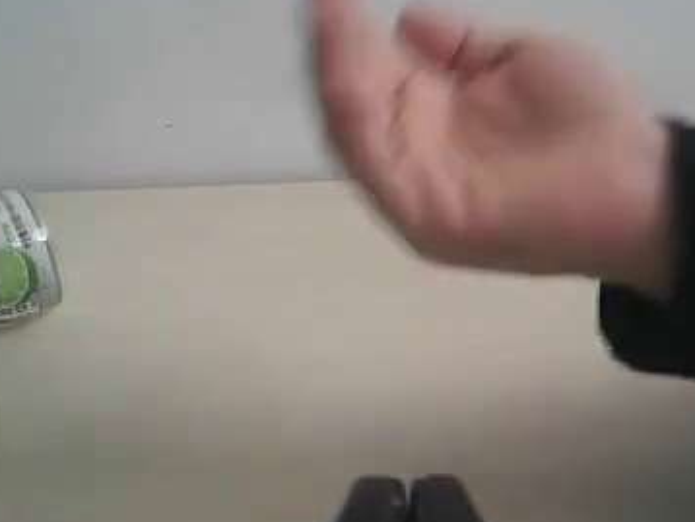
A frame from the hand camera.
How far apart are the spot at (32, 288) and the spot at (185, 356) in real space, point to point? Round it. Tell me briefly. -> Estimated: 8 centimetres.
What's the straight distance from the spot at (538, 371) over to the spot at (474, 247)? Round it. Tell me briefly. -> Approximately 22 centimetres.
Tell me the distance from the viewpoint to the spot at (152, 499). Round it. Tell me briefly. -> Close to 41 centimetres.
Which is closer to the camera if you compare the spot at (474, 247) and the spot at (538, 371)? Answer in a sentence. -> The spot at (474, 247) is nearer the lens.
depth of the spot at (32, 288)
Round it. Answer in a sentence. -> The camera is 50 centimetres from the spot at (32, 288).
